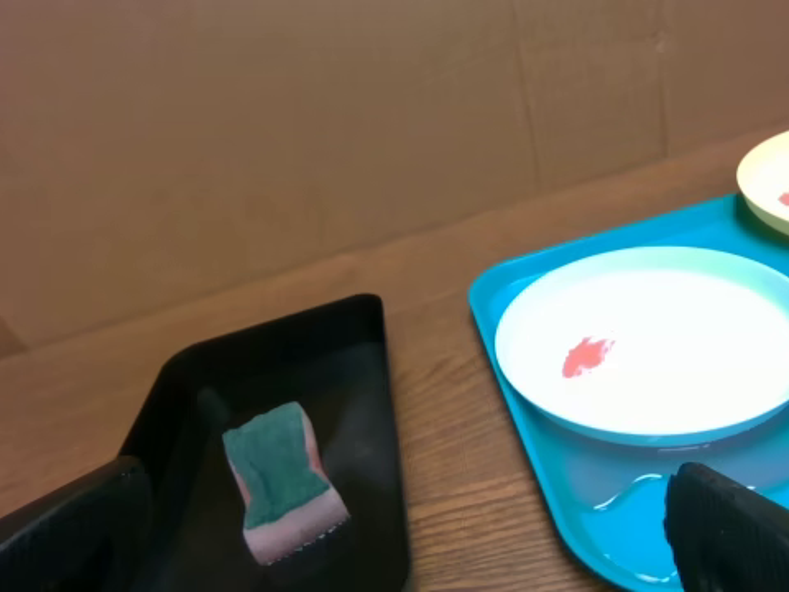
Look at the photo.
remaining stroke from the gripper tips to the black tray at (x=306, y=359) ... 30.0 centimeters
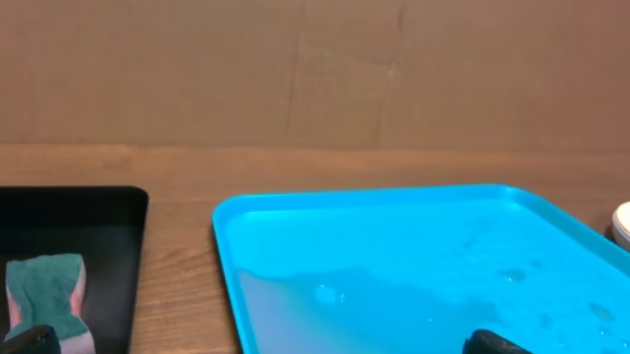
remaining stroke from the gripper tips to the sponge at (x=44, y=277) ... 17.6 centimeters
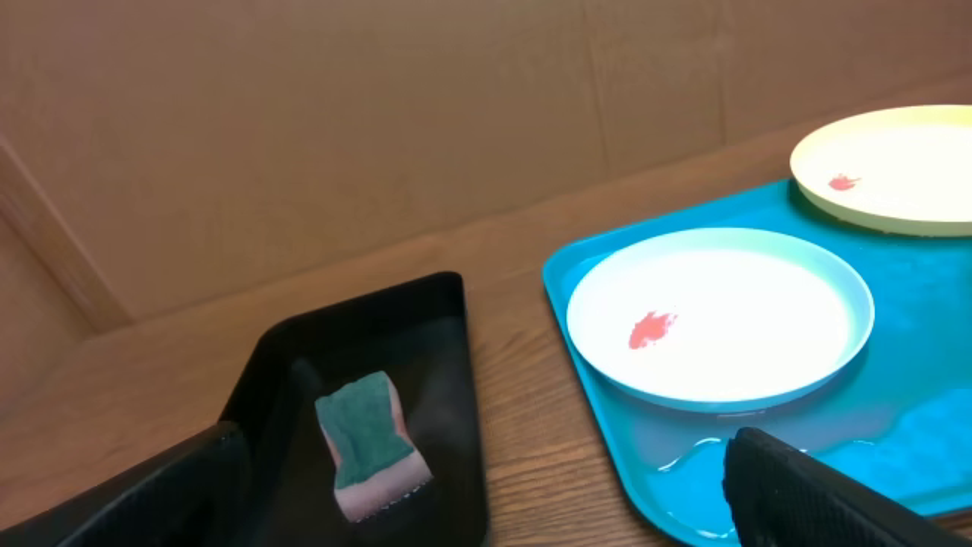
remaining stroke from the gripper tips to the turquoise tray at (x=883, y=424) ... 11.6 centimeters
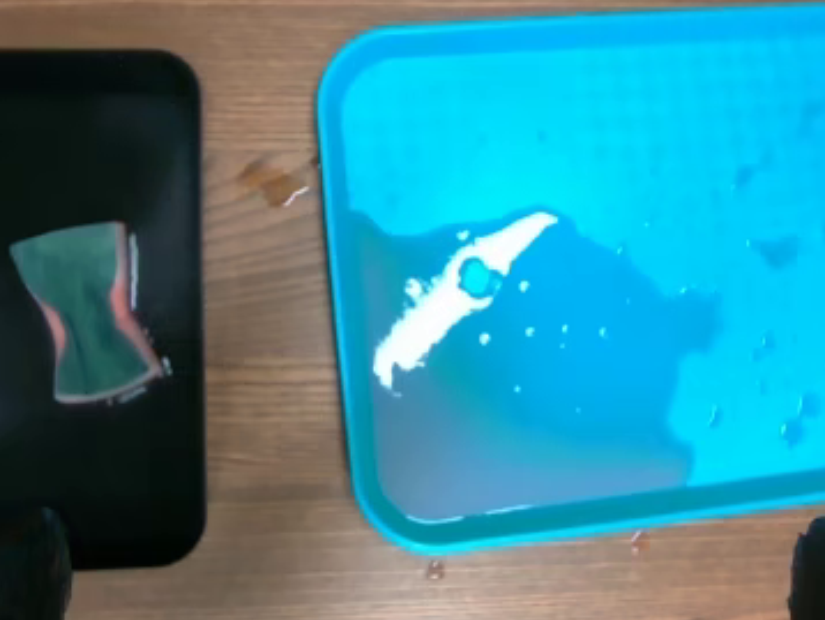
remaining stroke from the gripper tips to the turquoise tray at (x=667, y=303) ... 33.5 centimeters
